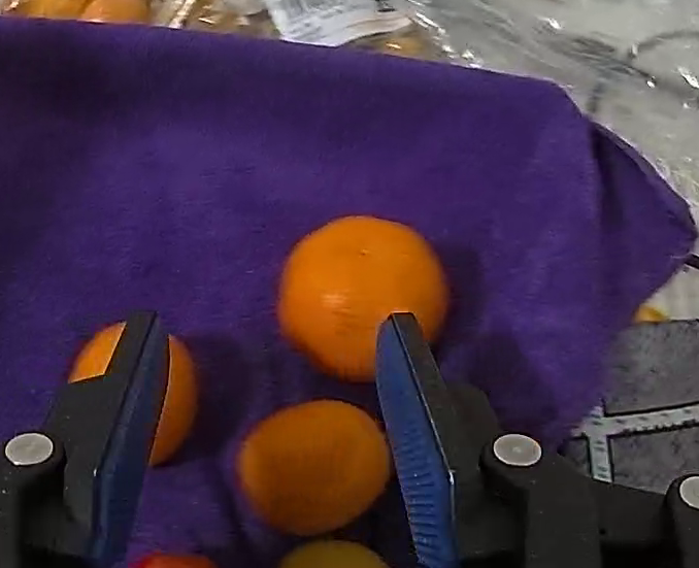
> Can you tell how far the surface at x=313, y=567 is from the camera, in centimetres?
roughly 12.3 cm
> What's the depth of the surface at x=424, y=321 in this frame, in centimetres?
roughly 15.0 cm
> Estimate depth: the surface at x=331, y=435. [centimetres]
roughly 13.3 cm
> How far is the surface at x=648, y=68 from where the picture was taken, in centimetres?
roughly 23.6 cm
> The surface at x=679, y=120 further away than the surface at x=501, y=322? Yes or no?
yes
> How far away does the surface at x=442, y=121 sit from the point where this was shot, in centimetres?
roughly 19.4 cm
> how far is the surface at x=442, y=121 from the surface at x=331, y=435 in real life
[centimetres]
roughly 10.8 cm
